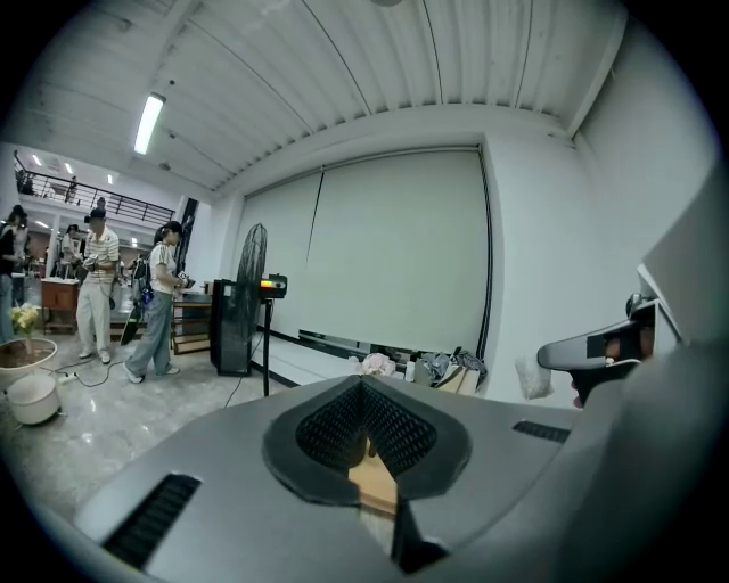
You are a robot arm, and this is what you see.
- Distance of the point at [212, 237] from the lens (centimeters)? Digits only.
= 257.9
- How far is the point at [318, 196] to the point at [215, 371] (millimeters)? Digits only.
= 2395
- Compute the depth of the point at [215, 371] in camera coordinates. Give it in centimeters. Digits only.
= 153.8
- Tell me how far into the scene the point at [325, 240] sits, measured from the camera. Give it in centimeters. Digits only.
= 174.5
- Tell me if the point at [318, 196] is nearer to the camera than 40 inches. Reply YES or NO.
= NO.
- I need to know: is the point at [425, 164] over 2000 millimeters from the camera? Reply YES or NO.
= NO.
